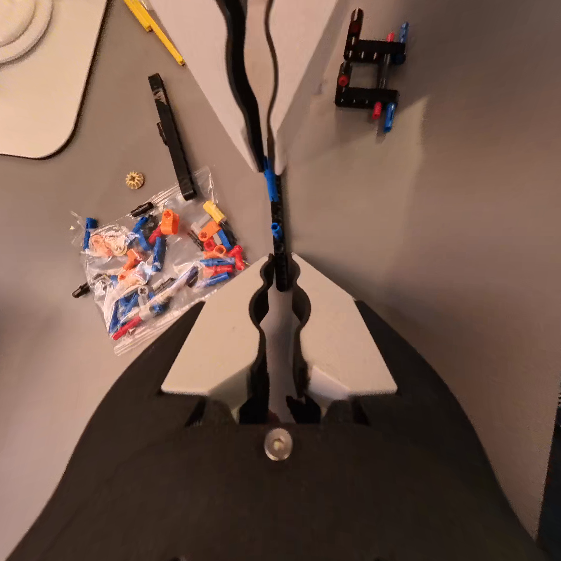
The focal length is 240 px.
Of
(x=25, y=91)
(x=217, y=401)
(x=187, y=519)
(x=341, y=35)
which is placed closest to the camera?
(x=187, y=519)

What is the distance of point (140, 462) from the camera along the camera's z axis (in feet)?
0.152

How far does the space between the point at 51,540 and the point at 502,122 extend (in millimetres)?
249

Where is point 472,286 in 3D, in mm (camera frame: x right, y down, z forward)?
(113, 4, 139)

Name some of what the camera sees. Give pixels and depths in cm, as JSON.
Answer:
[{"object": "small black frame assembly", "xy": [370, 67], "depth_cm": 15.9}, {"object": "blue pin", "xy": [269, 182], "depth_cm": 11.7}, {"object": "counter", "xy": [425, 242], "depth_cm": 14.5}, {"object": "parts bag", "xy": [157, 267], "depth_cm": 16.0}, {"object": "black beam", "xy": [278, 242], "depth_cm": 14.8}]

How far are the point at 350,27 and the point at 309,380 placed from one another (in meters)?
0.194

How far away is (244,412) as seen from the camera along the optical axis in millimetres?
147

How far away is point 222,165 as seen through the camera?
0.543 feet

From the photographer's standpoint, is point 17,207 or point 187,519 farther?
point 17,207

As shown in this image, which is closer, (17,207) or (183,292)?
(183,292)

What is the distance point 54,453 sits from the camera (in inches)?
6.34

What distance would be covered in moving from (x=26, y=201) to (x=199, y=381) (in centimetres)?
22.7

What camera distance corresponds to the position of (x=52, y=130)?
0.181 metres

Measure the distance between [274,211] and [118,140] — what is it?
13.6 cm

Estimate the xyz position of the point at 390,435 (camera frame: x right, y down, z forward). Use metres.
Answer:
(0.023, 0.033, 0.050)

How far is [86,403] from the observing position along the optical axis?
0.530 feet

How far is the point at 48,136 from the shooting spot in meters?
0.181

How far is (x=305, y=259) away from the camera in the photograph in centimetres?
15.3
